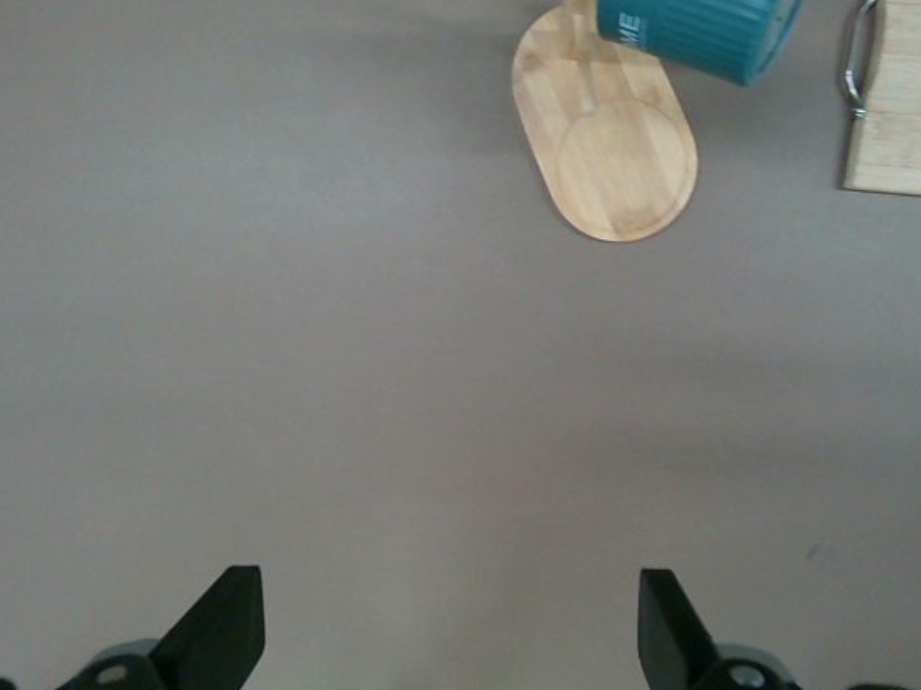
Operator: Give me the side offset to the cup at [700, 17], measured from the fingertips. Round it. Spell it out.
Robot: thirteen centimetres right
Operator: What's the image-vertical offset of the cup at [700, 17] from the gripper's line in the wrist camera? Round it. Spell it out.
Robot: twenty-four centimetres up
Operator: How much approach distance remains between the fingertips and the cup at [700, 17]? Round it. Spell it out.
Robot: twenty-one centimetres
